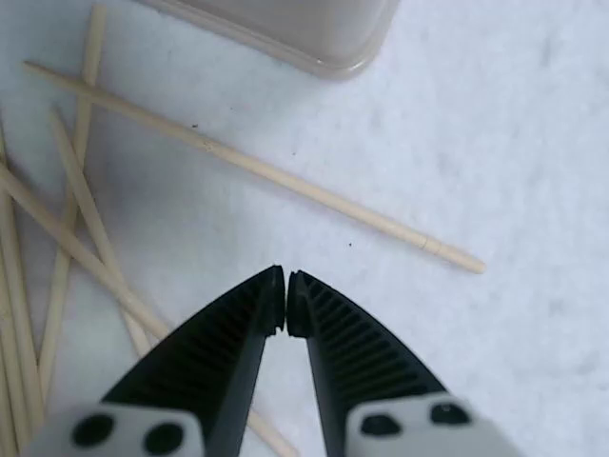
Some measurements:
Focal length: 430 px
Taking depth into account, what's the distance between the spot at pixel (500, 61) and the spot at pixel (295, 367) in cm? Approx. 14.4 cm
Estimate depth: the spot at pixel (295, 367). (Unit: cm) Approx. 17.4 cm
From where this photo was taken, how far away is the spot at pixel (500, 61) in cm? Approx. 16.4 cm
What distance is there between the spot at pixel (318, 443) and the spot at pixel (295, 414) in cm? Approx. 1.5 cm
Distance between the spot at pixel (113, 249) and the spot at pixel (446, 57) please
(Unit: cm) Approx. 15.2 cm
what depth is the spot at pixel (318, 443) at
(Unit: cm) Approx. 17.5 cm
